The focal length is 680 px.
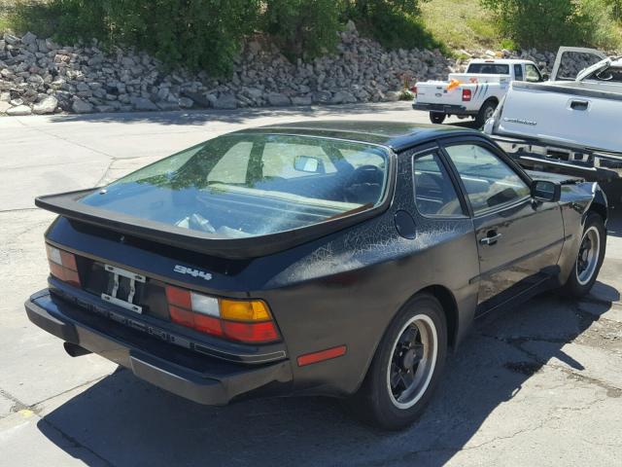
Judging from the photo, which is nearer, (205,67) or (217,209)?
(217,209)

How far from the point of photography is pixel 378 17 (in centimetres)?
3216

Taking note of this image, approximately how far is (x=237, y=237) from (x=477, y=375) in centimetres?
208

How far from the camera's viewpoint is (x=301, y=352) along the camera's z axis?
3010mm

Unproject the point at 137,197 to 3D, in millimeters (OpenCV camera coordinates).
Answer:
(-960, -202, 3787)

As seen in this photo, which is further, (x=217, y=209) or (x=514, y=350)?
(x=514, y=350)

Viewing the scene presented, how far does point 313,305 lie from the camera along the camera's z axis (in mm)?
3014

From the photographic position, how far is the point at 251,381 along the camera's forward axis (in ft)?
9.51

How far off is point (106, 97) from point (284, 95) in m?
6.31

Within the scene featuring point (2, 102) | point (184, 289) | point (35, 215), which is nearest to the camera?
point (184, 289)

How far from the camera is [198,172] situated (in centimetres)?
405

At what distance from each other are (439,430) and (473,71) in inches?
711

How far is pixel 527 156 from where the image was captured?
27.9 feet

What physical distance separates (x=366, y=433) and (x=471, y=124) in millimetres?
17796

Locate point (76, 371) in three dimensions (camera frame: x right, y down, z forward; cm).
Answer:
(-146, 85, 425)

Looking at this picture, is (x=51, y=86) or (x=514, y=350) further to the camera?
(x=51, y=86)

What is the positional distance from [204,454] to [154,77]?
21232mm

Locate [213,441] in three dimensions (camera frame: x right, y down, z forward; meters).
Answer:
(-0.50, 1.06, 3.50)

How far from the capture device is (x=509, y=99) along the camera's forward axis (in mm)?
8969

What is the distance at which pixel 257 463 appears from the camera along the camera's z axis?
3301mm

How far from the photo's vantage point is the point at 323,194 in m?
3.54

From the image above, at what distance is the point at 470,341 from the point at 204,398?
97.7 inches

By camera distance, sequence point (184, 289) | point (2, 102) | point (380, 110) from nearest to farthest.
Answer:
1. point (184, 289)
2. point (2, 102)
3. point (380, 110)
